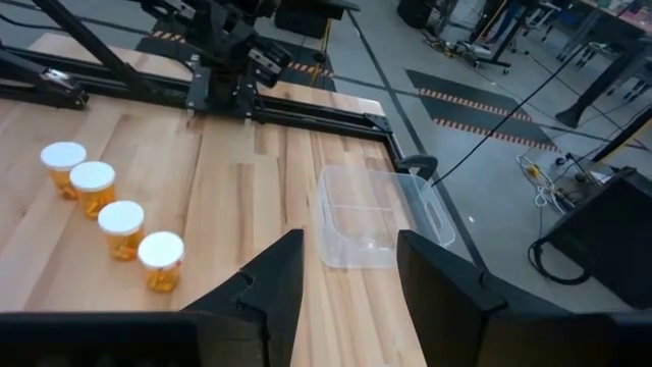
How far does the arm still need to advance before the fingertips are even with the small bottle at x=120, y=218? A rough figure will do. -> 23 cm
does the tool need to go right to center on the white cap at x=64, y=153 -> no
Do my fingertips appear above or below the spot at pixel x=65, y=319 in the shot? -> above
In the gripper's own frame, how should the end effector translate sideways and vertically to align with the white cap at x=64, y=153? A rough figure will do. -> left 33 cm, down 5 cm
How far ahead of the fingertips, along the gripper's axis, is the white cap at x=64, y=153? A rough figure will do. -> 29 cm
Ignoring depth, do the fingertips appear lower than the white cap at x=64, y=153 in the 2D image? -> yes
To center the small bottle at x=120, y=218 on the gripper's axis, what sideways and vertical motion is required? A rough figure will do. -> left 24 cm, down 11 cm
